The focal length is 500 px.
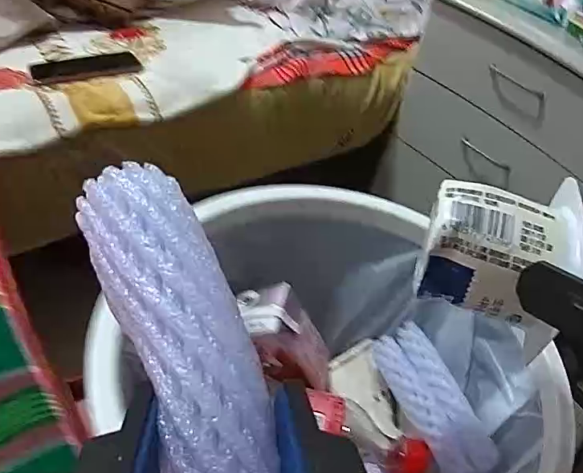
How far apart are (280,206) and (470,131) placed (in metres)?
0.607

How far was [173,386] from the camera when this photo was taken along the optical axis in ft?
0.328

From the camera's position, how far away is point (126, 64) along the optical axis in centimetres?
66.5

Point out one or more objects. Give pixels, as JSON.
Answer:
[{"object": "foam net sleeve", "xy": [193, 358]}]

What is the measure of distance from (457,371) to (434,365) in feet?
0.097

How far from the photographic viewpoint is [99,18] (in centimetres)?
77.4

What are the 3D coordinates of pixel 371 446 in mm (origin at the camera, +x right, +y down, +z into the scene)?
(48, 116, 258)

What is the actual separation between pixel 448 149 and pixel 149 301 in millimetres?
807

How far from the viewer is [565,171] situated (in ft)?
2.238

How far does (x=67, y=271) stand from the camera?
69.1 cm

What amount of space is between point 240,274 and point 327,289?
6.3cm

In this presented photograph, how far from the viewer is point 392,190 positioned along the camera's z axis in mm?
958

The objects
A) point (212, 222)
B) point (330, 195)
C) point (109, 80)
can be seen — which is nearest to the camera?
point (212, 222)

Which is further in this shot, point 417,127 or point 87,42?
point 417,127

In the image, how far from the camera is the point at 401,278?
0.314 m

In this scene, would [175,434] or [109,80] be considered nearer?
[175,434]

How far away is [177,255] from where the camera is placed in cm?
11.7

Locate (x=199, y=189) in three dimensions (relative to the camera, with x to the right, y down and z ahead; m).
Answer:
(-0.134, -0.070, 0.719)
